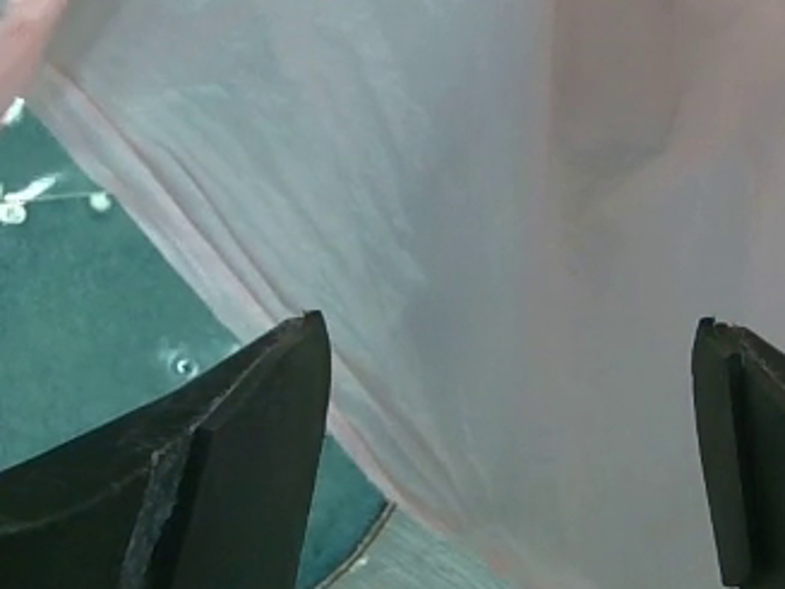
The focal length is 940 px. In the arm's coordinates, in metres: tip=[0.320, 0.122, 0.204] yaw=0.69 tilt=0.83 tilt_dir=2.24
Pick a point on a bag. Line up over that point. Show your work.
Bag: at (498, 82)
Where the gripper would land: (513, 318)
Error right in the image ≈ -0.003 m
Error up in the image ≈ 0.045 m
Image right, in the arm's axes = (cos(yaw), sin(yaw)) = (cos(0.69), sin(0.69)) = (0.771, 0.637)
Image up, in the arm's axes = (-sin(yaw), cos(yaw)) = (-0.637, 0.771)
Move = error right × image right + error up × image up = -0.003 × (0.771, 0.637) + 0.045 × (-0.637, 0.771) = (-0.031, 0.033) m
New position = tip + move = (0.320, 0.122) + (-0.031, 0.033) = (0.289, 0.155) m
Distance to move = √((-0.031)² + 0.033²) = 0.045 m
Lined up already (within 0.02 m)? 0.045 ≥ 0.02, so no
